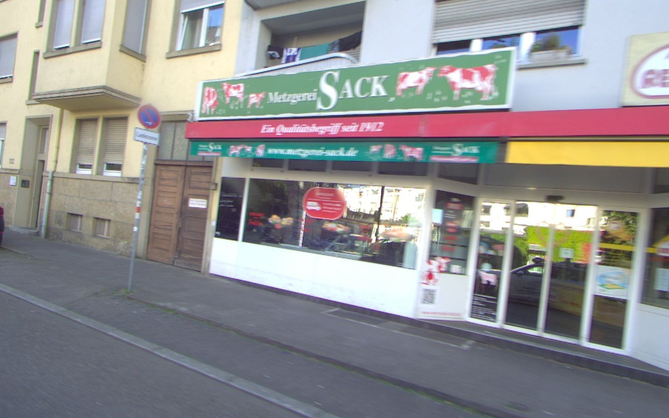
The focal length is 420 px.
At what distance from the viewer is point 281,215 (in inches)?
404

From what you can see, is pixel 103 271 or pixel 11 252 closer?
pixel 103 271

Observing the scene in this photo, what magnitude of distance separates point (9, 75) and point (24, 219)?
564 cm

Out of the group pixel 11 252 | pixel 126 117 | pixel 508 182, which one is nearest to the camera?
pixel 508 182

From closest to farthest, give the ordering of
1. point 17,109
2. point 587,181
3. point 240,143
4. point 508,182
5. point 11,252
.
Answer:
point 587,181 → point 508,182 → point 240,143 → point 11,252 → point 17,109

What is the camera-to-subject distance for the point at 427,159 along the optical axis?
611 cm

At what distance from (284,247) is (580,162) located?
215 inches

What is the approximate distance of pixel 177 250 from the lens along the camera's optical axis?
10473 mm

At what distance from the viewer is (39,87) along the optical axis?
12370mm

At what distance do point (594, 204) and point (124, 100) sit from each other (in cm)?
1095

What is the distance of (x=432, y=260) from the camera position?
7.15m

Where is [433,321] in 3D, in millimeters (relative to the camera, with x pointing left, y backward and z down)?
(-1679, -7026, 1835)

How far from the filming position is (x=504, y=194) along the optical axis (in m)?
7.32

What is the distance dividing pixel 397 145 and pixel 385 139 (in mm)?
221

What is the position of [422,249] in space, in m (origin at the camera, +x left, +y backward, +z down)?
(-1.51, -7.14, 0.67)

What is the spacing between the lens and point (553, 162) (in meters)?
5.28

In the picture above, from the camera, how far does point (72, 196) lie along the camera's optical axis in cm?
1274

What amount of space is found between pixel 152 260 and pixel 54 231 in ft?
15.4

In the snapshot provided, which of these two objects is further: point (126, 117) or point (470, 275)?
point (126, 117)

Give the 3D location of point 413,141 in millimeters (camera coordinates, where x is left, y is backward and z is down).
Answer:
(-1157, -6183, -944)

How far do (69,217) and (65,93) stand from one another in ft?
12.1

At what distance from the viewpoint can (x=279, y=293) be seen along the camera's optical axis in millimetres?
8453

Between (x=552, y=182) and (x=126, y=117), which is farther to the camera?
(x=126, y=117)
